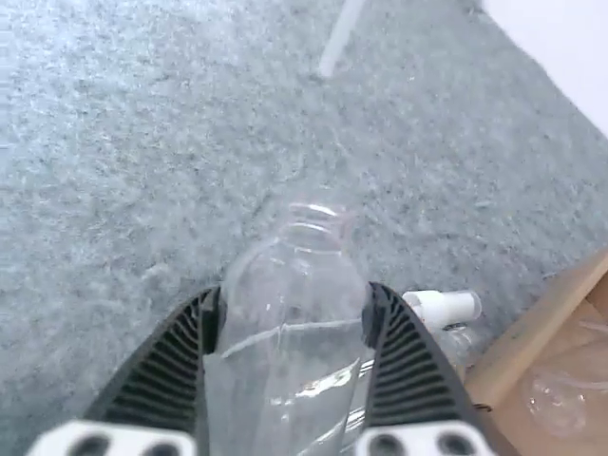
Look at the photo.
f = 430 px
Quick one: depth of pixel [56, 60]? Looks like 0.281 meters.
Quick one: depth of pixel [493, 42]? Looks like 0.427 meters.
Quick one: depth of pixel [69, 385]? Looks like 0.188 meters.
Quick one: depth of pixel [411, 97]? Looks like 0.360 meters.
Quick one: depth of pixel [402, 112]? Looks like 0.346 meters.
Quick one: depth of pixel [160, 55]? Looks like 0.306 meters.
